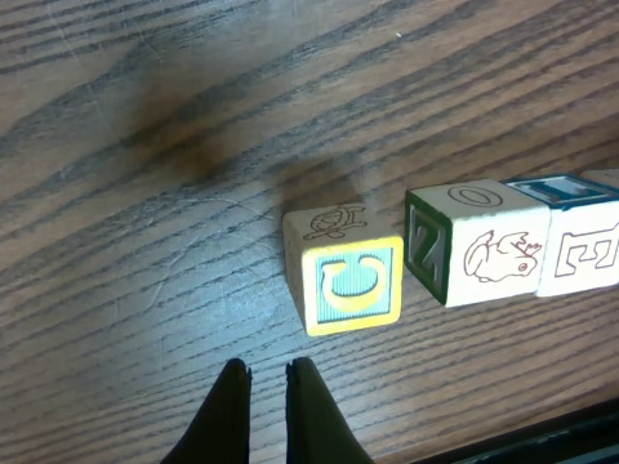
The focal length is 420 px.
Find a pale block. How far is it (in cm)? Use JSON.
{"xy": [595, 210], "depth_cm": 12.3}
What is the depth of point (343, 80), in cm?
12.8
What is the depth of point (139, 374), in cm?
16.0
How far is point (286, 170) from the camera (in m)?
0.137
